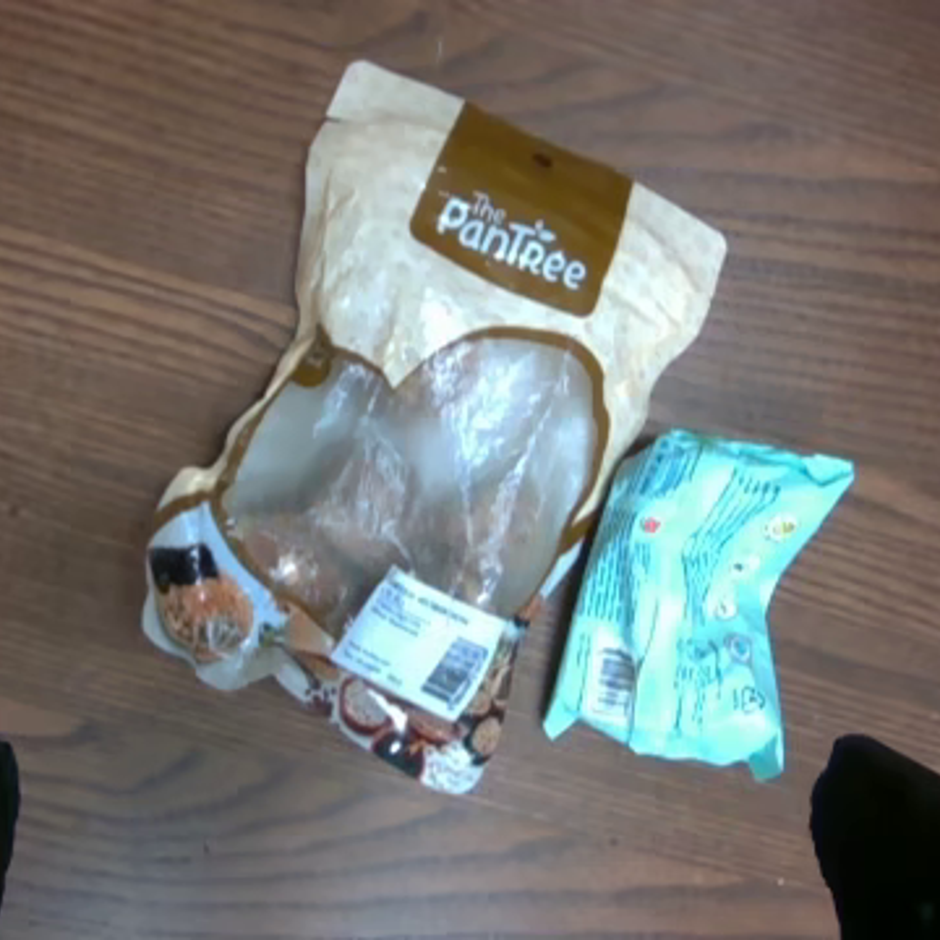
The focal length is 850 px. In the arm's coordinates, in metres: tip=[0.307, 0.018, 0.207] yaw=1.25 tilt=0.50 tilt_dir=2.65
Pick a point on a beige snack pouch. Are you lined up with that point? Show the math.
Beige snack pouch: at (361, 549)
Where the gripper would land: (351, 595)
Offset right in the picture ≈ 0.003 m
Offset up in the picture ≈ 0.016 m
Picture right, in the arm's axes = (cos(yaw), sin(yaw)) = (cos(1.25), sin(1.25)) = (0.315, 0.949)
Picture up, in the arm's axes = (-sin(yaw), cos(yaw)) = (-0.949, 0.315)
Move = offset right · picture right + offset up · picture up = 0.003 · (0.315, 0.949) + 0.016 · (-0.949, 0.315) = (-0.014, 0.008) m
Target = tip + move = (0.307, 0.018) + (-0.014, 0.008) = (0.293, 0.026) m
Distance to move = √((-0.014)² + 0.008²) = 0.016 m
Lined up (within 0.02 m)? 0.016 < 0.02, so yes
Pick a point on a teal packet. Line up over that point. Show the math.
Teal packet: at (721, 505)
Where the gripper would land: (351, 595)
Offset right in the picture ≈ 0.125 m
Offset up in the picture ≈ 0.031 m
Picture right, in the arm's axes = (cos(yaw), sin(yaw)) = (cos(1.25), sin(1.25)) = (0.315, 0.949)
Picture up, in the arm's axes = (-sin(yaw), cos(yaw)) = (-0.949, 0.315)
Move = offset right · picture right + offset up · picture up = 0.125 · (0.315, 0.949) + 0.031 · (-0.949, 0.315) = (0.010, 0.128) m
Target = tip + move = (0.307, 0.018) + (0.010, 0.128) = (0.317, 0.146) m
Distance to move = √(0.010² + 0.128²) = 0.128 m
Lined up before moving (within 0.02 m)? 0.128 ≥ 0.02, so no
